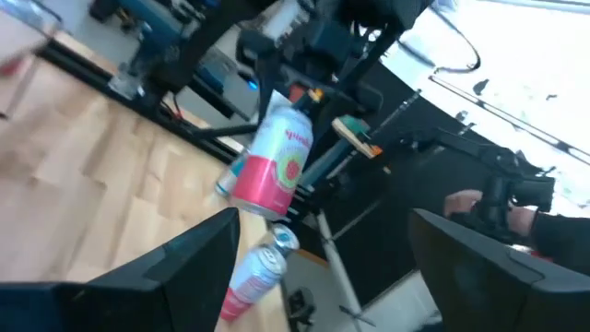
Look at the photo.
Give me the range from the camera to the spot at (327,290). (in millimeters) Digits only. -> 2551
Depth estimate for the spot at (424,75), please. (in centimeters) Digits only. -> 389.2
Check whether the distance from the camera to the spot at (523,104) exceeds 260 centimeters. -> yes
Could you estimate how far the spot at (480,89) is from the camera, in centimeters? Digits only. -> 369.6
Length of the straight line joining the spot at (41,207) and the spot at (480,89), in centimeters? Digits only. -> 434.8
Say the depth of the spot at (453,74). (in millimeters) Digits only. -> 3842
